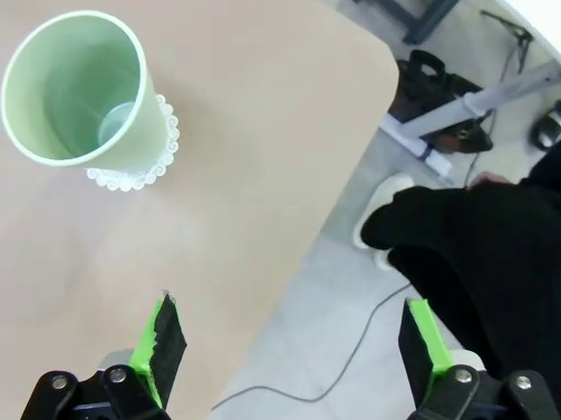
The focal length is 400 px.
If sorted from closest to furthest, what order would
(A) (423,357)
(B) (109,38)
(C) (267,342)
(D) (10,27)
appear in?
1. (A) (423,357)
2. (B) (109,38)
3. (D) (10,27)
4. (C) (267,342)

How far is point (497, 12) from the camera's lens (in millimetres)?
1300

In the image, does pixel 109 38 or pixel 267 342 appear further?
pixel 267 342

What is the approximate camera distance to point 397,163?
1264 mm

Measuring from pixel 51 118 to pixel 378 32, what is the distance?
4.052 feet

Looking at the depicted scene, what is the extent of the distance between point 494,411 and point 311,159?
0.971 ft

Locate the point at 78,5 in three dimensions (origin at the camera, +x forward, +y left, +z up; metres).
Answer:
(0.333, 0.203, 0.203)

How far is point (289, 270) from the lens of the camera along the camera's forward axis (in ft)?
1.180

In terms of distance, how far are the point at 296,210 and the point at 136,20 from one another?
236 mm

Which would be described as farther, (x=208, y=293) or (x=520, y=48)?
(x=520, y=48)

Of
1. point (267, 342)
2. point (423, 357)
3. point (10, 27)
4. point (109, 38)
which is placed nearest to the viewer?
point (423, 357)

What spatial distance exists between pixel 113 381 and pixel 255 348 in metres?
1.178

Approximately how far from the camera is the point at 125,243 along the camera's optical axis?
0.342 metres

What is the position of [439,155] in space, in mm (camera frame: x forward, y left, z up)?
(1300, -544, 184)

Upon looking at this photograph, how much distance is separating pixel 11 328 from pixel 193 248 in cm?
20.8

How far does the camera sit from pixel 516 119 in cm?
135.7

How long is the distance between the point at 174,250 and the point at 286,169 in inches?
4.80

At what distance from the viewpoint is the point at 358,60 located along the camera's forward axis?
0.367 m

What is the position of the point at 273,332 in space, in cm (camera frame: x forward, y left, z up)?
(121.1, 2.1, -37.8)

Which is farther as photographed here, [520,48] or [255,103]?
[520,48]

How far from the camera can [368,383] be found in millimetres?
1253

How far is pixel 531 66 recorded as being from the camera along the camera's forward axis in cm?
131.8

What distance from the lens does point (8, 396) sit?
0.325m
